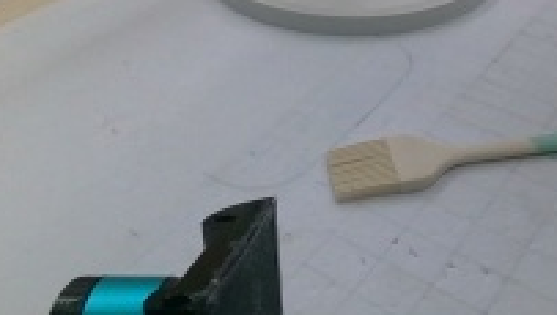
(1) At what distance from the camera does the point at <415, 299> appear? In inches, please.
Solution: 8.6 in
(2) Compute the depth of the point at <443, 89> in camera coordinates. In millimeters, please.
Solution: 316 mm
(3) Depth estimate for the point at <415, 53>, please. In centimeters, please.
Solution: 34.3 cm
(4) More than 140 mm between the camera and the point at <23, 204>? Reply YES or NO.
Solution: YES
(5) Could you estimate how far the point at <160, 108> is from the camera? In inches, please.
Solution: 12.8 in
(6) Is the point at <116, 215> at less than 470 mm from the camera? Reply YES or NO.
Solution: YES
